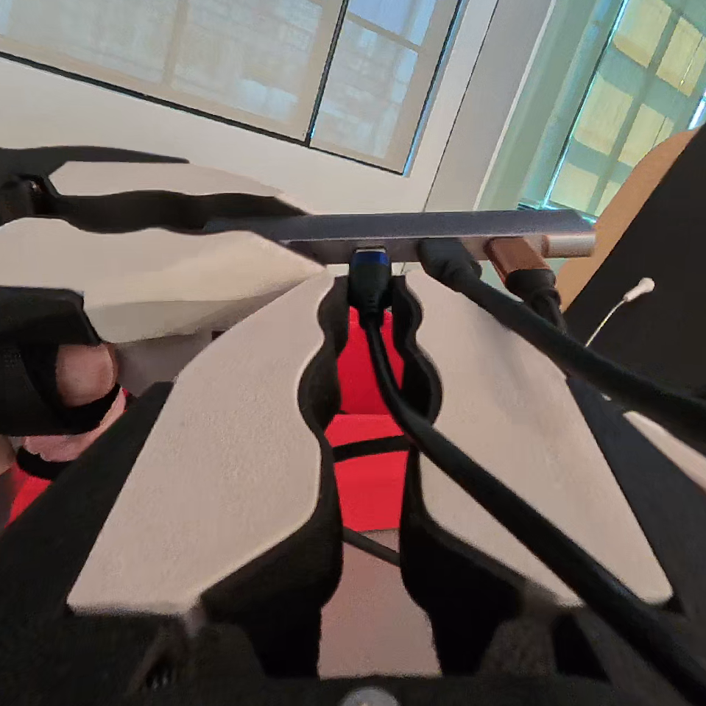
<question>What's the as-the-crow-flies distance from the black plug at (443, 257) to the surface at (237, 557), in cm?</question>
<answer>9.0 centimeters</answer>
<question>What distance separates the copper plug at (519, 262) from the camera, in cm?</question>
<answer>14.0 centimeters</answer>
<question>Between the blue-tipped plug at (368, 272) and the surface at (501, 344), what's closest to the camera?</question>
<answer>the surface at (501, 344)</answer>
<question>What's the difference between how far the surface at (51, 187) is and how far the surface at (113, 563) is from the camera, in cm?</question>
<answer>10.3 centimeters</answer>
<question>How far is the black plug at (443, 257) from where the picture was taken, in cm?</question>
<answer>13.9 centimeters</answer>
